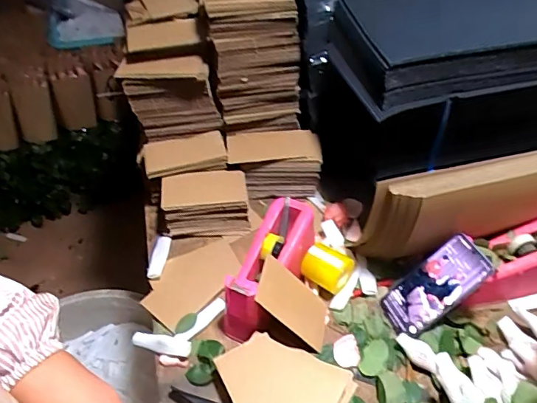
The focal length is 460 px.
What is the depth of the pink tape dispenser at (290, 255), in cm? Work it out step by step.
Edges: (305, 202), (230, 337)
Physical span ≈ 23.0 cm
Span in the image = sqrt((305 - 230)^2 + (337 - 202)^2) = 154 px
Distance from the camera = focal length * physical span / span in the image = 460 * 23.0 / 154 = 68.7 cm
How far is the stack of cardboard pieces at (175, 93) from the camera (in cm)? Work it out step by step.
Edges: (114, 76), (208, 76)
Physical span ≈ 17.3 cm
Span in the image = 208 - 114 = 94 px
Distance from the camera = focal length * physical span / span in the image = 460 * 17.3 / 94 = 84.7 cm
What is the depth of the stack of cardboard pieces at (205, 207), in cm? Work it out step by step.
Edges: (160, 204), (248, 204)
Physical span ≈ 15.4 cm
Span in the image = 248 - 160 = 88 px
Distance from the camera = focal length * physical span / span in the image = 460 * 15.4 / 88 = 80.5 cm
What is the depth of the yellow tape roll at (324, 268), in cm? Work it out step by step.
Edges: (305, 254), (347, 280)
Physical span ≈ 7.7 cm
Span in the image = sqrt((347 - 305)^2 + (280 - 254)^2) = 49 px
Distance from the camera = focal length * physical span / span in the image = 460 * 7.7 / 49 = 72.3 cm
